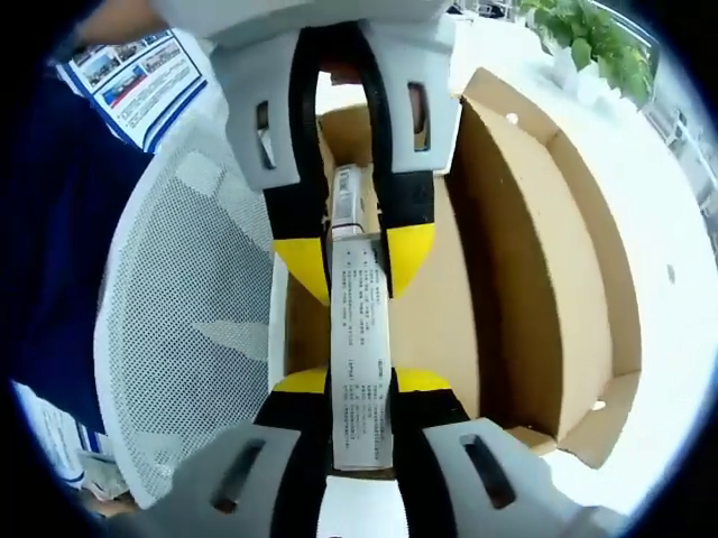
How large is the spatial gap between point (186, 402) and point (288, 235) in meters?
0.200

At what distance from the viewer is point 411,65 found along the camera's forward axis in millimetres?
57

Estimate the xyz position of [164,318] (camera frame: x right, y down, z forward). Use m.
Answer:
(-0.183, 0.051, 0.161)

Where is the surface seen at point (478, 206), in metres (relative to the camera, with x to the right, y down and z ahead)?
(0.110, -0.054, 0.195)

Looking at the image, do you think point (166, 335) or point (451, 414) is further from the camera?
point (166, 335)

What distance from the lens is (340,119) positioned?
0.205 m

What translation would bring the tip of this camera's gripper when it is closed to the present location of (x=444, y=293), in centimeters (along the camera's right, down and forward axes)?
(6.4, -3.0, 7.0)

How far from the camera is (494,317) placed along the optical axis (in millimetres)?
175

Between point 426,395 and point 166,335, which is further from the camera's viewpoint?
point 166,335

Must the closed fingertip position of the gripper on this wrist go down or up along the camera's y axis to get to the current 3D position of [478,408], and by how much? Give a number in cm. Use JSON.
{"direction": "down", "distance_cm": 6.4}

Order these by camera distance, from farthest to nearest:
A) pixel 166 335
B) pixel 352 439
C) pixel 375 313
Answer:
pixel 166 335
pixel 375 313
pixel 352 439

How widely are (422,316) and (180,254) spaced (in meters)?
0.243

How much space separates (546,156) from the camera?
0.192 metres

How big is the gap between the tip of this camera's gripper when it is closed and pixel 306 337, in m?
0.045

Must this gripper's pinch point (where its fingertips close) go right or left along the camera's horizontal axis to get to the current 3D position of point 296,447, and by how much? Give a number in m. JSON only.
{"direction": "left", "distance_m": 0.028}

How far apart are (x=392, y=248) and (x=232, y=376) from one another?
213 millimetres

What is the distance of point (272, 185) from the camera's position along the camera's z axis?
3.27 inches

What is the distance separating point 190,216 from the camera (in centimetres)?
20.5

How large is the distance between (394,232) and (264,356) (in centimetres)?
21.3

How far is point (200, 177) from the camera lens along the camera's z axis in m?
0.217

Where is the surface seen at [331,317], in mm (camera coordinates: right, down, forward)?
(-14, 26, 114)

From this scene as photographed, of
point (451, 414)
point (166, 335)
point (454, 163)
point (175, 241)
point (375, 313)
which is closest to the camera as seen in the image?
point (451, 414)

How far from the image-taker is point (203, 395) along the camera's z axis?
0.539ft

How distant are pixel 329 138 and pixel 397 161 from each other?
181 mm

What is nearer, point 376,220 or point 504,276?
point 504,276

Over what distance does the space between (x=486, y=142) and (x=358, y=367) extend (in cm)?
19.1

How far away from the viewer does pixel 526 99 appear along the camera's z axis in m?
0.161
